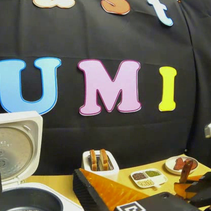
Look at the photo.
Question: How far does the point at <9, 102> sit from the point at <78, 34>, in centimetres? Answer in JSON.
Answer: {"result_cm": 51.7}

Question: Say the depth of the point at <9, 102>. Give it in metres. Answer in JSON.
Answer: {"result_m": 0.645}

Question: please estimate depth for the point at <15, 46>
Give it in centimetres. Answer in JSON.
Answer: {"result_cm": 62.9}

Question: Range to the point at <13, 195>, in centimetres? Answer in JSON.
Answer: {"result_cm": 35.6}

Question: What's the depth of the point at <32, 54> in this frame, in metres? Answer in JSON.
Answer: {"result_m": 0.667}

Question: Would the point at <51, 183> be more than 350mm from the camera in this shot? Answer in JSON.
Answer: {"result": true}

